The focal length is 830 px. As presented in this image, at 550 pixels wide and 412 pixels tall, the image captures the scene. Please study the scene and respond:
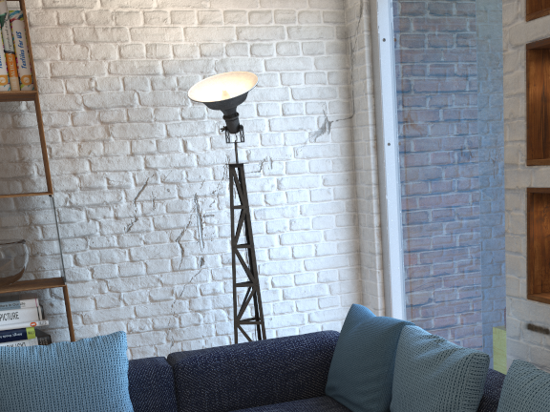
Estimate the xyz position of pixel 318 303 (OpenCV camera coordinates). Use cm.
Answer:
(24, 54, 463)

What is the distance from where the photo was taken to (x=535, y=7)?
272 centimetres

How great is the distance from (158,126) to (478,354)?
2.35 meters

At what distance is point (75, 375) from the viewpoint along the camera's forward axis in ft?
10.3

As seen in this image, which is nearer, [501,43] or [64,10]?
[501,43]

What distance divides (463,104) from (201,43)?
4.67 ft

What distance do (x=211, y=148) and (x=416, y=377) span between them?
81.6 inches

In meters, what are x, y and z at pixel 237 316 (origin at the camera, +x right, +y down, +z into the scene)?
(-0.19, 0.54, 4.15)

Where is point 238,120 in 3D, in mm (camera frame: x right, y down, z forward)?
(-166, -385, 4088)

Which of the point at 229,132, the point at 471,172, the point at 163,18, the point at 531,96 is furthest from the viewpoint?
the point at 163,18

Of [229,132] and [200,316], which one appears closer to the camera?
[229,132]

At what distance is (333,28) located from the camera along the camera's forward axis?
4.62 metres

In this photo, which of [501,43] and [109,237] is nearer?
[501,43]

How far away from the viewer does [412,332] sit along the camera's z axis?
2.94m

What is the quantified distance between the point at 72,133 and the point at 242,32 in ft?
3.23

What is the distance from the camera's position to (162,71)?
4.37 metres

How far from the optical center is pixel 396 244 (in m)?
4.40

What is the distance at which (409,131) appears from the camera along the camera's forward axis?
13.8 ft

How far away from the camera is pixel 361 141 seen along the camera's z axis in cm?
455

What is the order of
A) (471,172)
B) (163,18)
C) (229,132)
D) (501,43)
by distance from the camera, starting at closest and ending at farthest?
(501,43) → (471,172) → (229,132) → (163,18)

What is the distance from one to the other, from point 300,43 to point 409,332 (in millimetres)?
2086

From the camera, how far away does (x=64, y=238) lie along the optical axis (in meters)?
4.24

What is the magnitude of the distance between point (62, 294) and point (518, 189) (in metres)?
2.42
